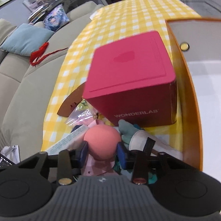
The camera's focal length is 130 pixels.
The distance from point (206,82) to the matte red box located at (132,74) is 18.1 centimeters.
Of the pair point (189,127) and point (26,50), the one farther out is point (26,50).
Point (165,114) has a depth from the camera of 17.1 centimeters.
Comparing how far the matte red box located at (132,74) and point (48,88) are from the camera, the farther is point (48,88).
